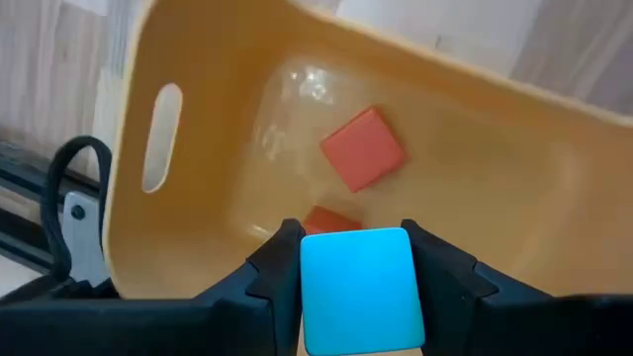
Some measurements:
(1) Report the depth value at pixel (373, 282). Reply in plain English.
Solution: I'd say 77 mm.
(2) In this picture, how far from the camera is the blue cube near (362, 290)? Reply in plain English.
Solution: The blue cube near (362, 290) sits about 77 mm away.
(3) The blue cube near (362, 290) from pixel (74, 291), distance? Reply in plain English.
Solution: It comes to 125 mm.
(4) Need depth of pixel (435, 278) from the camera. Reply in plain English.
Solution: It's about 74 mm away.
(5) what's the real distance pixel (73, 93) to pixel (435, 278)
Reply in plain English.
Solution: approx 255 mm
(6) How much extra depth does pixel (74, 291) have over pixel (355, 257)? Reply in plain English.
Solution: By about 51 mm.
